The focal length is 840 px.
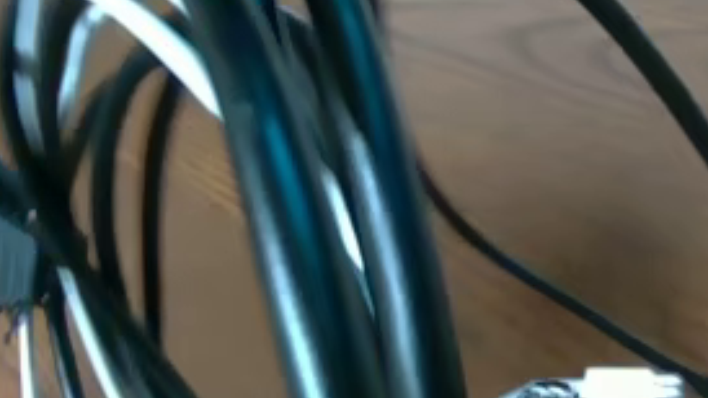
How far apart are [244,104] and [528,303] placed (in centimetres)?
42.5

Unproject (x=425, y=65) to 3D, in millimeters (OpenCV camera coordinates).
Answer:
(62, -113, 707)

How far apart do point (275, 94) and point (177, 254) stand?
63.5 cm

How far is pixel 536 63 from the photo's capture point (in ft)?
2.072

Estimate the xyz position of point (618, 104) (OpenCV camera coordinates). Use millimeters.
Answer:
(180, -64, 550)

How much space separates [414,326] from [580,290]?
41.3 centimetres

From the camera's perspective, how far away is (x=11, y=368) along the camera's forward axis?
67.7 centimetres

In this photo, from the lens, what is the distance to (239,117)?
0.205 feet

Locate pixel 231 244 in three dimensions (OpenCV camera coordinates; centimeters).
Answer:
(-9.1, 3.4, 65.4)

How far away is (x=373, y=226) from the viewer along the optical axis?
0.066 meters

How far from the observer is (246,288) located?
60.5 cm

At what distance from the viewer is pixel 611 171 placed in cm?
51.0

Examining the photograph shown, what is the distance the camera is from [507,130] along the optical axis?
23.24 inches

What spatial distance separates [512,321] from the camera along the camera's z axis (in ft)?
1.524

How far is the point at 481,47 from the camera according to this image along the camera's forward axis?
68.4cm

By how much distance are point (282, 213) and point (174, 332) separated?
572 mm

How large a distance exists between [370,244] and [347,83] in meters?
0.013
